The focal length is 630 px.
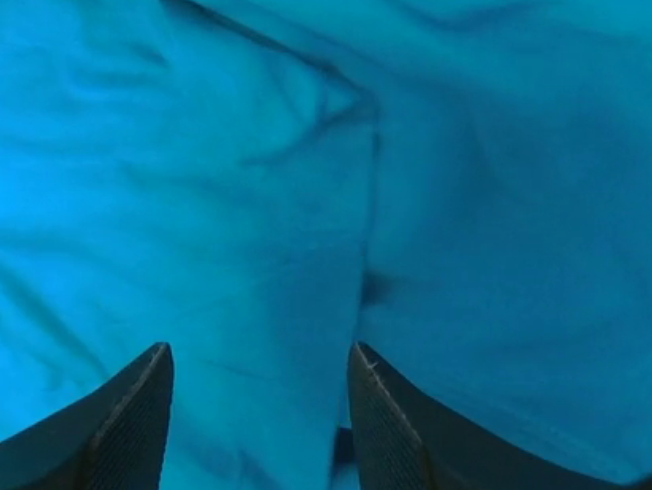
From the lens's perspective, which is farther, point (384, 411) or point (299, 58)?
point (299, 58)

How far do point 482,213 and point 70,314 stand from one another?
13.7cm

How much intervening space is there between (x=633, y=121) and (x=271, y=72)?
0.301ft

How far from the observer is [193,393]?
7.86 inches

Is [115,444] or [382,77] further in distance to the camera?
[382,77]

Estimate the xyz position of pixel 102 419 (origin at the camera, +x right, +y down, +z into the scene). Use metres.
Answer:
(-0.034, 0.027, 0.091)

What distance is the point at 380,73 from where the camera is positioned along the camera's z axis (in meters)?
0.169

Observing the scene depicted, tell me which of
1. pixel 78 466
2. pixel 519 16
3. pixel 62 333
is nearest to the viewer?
pixel 78 466

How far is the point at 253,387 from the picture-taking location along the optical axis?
19.5cm

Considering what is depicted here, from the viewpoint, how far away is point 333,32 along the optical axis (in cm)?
16.8

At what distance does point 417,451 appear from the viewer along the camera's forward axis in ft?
0.276

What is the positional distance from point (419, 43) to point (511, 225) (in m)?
0.053

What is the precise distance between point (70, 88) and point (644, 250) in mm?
168

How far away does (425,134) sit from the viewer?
0.170 meters

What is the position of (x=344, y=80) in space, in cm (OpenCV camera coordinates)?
(0.5, -4.4, 17.2)

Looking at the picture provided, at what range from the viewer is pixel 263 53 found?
172mm

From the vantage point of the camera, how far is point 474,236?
17.3 cm

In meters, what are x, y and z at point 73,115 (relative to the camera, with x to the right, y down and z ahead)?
(-0.078, -0.040, 0.190)

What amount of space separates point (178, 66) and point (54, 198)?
0.202ft

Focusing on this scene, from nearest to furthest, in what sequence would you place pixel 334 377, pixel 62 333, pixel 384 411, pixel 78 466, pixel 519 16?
pixel 78 466
pixel 384 411
pixel 519 16
pixel 334 377
pixel 62 333

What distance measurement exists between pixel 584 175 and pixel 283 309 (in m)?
0.089

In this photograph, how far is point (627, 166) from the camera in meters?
0.161

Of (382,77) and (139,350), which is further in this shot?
(139,350)
